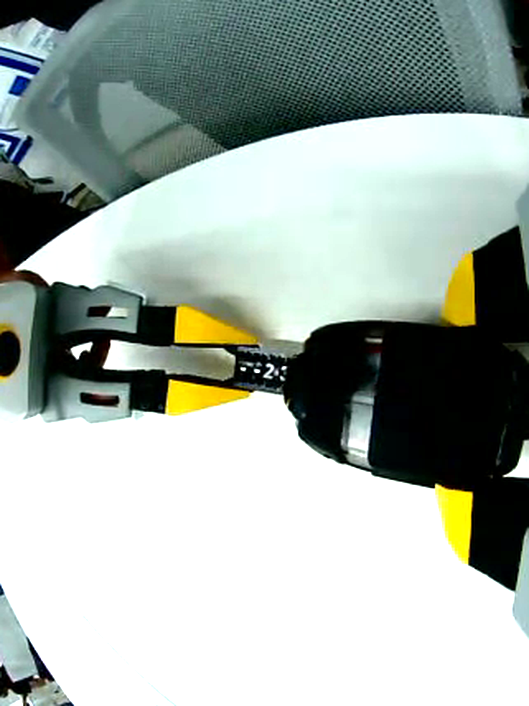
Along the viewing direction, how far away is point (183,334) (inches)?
7.3 inches from the camera.

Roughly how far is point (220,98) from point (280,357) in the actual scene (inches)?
About 10.2 inches apart.

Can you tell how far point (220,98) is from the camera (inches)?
Roughly 10.3 inches from the viewpoint.

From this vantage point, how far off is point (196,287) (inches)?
Approximately 10.0 inches.

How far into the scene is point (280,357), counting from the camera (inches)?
Somewhere near 7.3 inches.

